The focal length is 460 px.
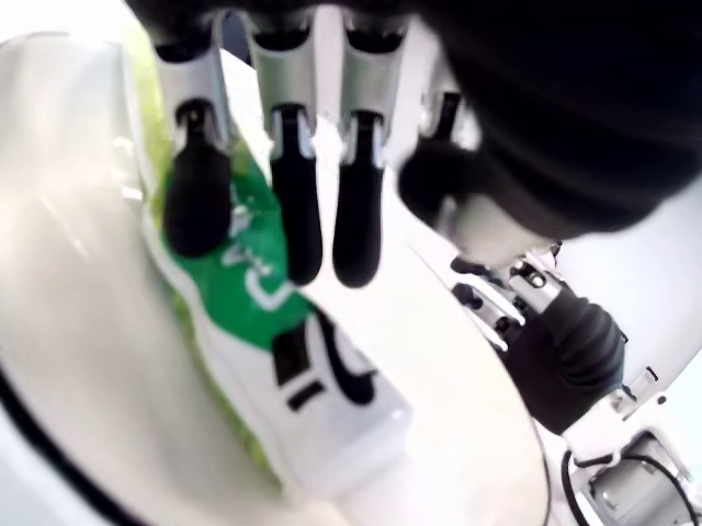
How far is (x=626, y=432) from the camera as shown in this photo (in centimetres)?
17.1

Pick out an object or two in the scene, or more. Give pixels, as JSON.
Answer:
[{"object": "toothpaste", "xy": [263, 328]}]

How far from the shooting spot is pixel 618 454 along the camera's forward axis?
167 mm

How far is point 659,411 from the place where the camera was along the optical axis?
0.551ft

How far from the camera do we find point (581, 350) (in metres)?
0.211

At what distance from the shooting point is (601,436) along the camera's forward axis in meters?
0.178
